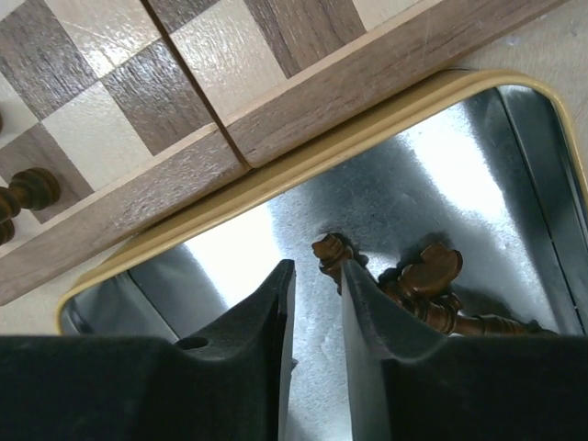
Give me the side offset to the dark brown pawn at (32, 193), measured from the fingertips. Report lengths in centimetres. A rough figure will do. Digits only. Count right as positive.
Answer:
-10
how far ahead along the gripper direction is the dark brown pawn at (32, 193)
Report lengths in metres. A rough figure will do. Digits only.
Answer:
0.02
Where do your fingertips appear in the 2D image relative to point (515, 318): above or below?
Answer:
above
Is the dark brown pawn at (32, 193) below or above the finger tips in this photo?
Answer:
above
